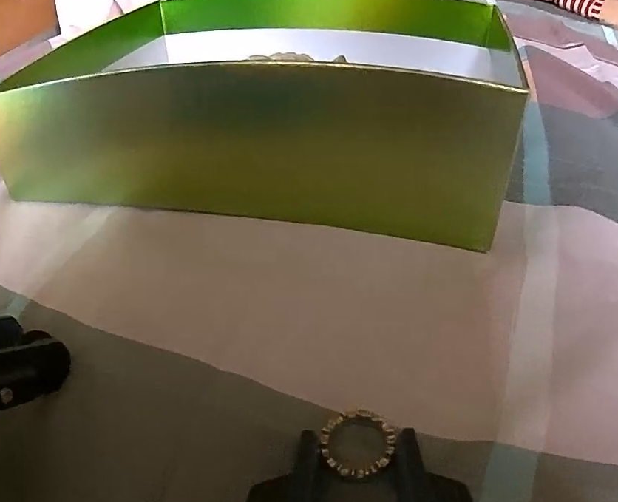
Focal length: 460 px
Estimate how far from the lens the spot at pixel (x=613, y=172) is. 0.228 m.
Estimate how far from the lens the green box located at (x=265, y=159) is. 0.176 m.
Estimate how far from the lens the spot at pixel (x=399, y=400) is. 0.128 m.
